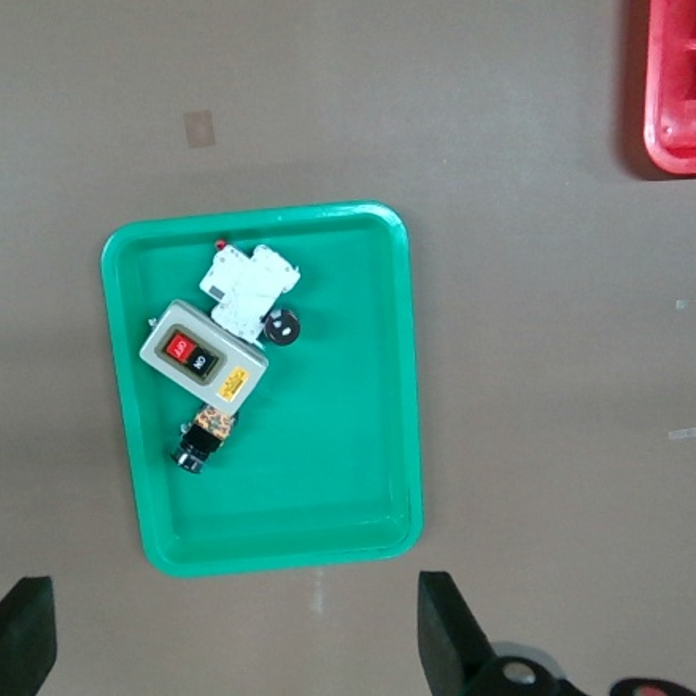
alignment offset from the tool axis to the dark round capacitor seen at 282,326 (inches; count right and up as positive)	(0.5, 2.1)
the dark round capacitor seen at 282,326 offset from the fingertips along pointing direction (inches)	14.1
